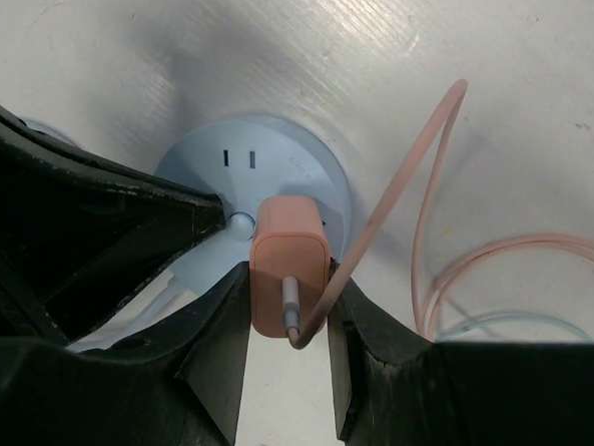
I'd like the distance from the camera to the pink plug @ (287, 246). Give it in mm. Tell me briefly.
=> Around 132 mm.
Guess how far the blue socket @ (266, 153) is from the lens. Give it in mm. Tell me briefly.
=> 174 mm or so.
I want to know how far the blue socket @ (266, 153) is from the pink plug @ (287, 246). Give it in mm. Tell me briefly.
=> approx 58 mm
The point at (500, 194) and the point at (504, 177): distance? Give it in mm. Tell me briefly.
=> roughly 8 mm
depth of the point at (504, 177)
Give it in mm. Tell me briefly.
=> Roughly 182 mm.
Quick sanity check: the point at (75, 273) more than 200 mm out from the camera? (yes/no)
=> No.
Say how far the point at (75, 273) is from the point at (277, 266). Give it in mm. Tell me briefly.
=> Just about 70 mm.
